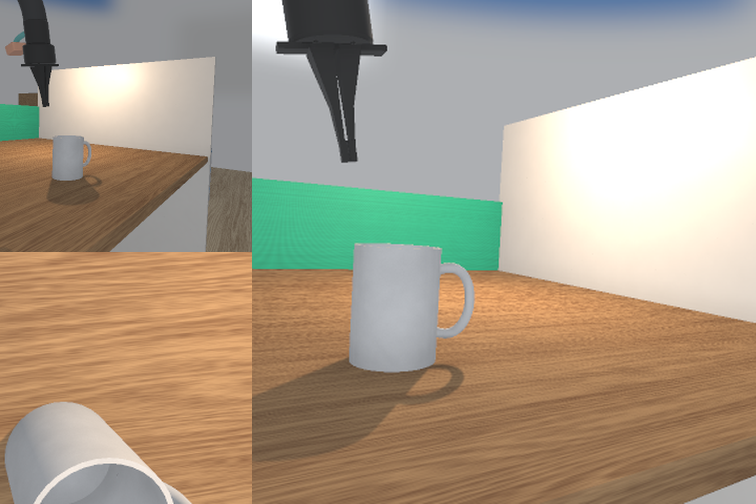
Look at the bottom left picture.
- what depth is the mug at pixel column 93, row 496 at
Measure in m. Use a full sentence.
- The mug at pixel column 93, row 496 lies at roughly 0.365 m from the camera.
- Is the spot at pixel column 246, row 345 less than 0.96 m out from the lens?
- Yes
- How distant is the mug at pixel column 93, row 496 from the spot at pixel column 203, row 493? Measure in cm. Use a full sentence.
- In the real scene, the spot at pixel column 203, row 493 and the mug at pixel column 93, row 496 are separated by 9.7 cm, point to point.
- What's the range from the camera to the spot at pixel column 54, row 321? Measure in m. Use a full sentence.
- The z-distance from the camera to the spot at pixel column 54, row 321 is 0.338 m.
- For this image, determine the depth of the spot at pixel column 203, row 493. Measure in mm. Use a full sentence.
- The spot at pixel column 203, row 493 appears at a camera distance of 408 mm.
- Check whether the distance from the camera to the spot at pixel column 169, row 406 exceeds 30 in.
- No
